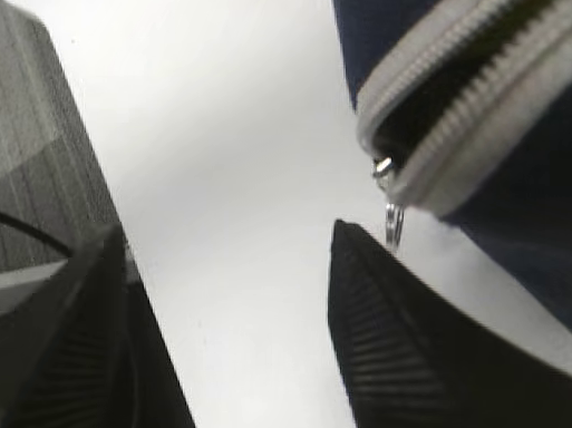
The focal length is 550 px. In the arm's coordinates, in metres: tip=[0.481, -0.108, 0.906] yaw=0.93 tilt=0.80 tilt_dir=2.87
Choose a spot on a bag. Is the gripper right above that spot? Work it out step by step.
Bag: at (480, 59)
Where the gripper would land: (327, 289)
Offset right in the image ~ 0.053 m
Offset up in the image ~ 0.026 m
Image right, in the arm's axes = (cos(yaw), sin(yaw)) = (cos(0.93), sin(0.93)) = (0.598, 0.802)
Image up, in the arm's axes = (-sin(yaw), cos(yaw)) = (-0.802, 0.598)
Move = offset right * image right + offset up * image up = 0.053 * (0.598, 0.802) + 0.026 * (-0.802, 0.598) = (0.011, 0.058) m
Goal = tip + move = (0.481, -0.108) + (0.011, 0.058) = (0.492, -0.050) m
Length of the move = sqrt(0.011**2 + 0.058**2) = 0.059 m
Lined up (within 0.02 m)? 0.059 >= 0.02, so no
